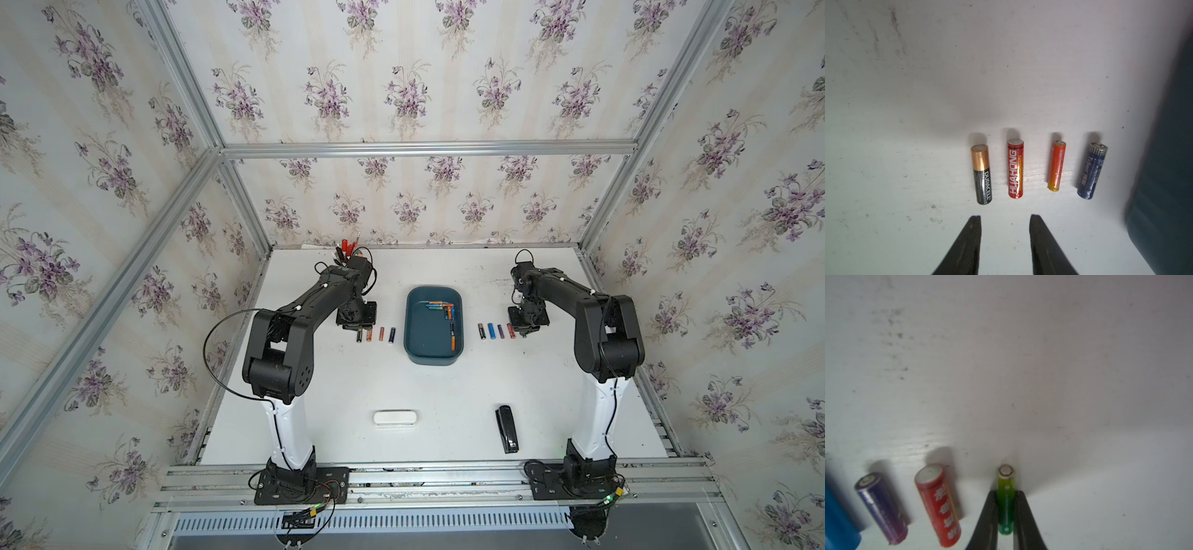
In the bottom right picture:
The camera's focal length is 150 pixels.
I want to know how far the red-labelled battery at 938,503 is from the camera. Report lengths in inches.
It's 2.9 in away.

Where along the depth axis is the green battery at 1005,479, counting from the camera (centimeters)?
About 8.0 cm.

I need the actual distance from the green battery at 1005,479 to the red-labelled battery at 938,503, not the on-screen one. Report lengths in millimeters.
That's roughly 35 mm.

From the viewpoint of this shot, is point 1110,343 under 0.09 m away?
Yep

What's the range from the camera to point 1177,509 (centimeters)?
About 13.0 cm.

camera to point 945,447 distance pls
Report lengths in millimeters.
75 mm.

